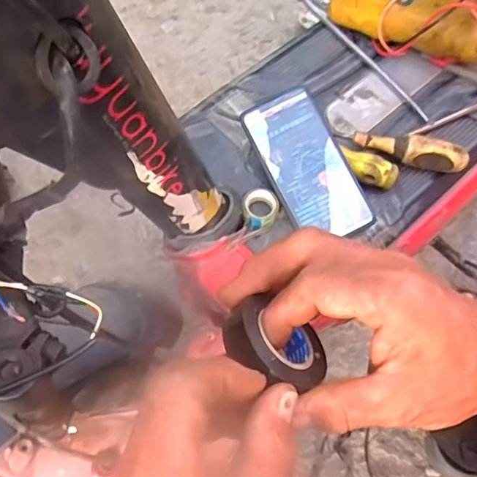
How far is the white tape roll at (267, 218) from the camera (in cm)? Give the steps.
Edges: (261, 188), (261, 229)
Physical size across the line of sight ≈ 4.1 cm
Size in the image = 229 - 188 = 41 px
Focal length ≈ 510 px
Distance = focal length · physical size / size in the image = 510 · 4.1 / 41 = 51.0 cm
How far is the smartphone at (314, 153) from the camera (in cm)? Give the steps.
Edges: (269, 100), (343, 236)
Physical size across the line of sight ≈ 15.5 cm
Size in the image = √((343 - 269)² + (236 - 100)²) = 155 px
Distance = focal length · physical size / size in the image = 510 · 15.5 / 155 = 51.0 cm
